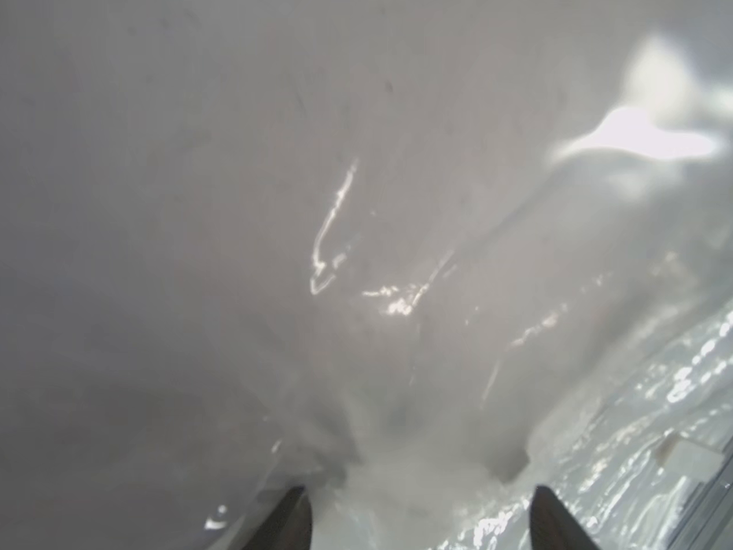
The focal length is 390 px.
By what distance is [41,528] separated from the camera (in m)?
0.075

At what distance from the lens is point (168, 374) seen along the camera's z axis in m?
0.079

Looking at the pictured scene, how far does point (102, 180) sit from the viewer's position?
0.216 ft

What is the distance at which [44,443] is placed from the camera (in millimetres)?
72

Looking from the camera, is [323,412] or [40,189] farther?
[323,412]

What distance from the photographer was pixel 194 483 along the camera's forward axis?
3.41 inches

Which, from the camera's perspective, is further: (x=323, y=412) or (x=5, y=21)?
(x=323, y=412)

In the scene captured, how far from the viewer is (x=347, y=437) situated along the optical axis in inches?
3.99

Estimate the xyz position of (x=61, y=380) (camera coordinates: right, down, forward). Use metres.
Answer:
(-0.053, 0.017, 0.071)

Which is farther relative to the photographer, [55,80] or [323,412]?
[323,412]

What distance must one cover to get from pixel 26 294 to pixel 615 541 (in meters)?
0.259

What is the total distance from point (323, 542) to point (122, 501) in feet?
0.166

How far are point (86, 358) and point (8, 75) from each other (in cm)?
4.3

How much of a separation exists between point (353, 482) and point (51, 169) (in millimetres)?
93

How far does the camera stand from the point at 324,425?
97 millimetres

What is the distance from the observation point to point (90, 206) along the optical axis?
0.217 feet

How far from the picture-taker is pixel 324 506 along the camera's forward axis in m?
0.103

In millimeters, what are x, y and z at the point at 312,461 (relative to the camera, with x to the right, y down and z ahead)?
(-13, 43, 98)

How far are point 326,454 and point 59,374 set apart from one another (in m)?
0.058

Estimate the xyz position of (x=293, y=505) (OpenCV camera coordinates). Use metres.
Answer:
(-0.015, 0.045, 0.084)

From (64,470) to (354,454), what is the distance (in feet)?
0.200
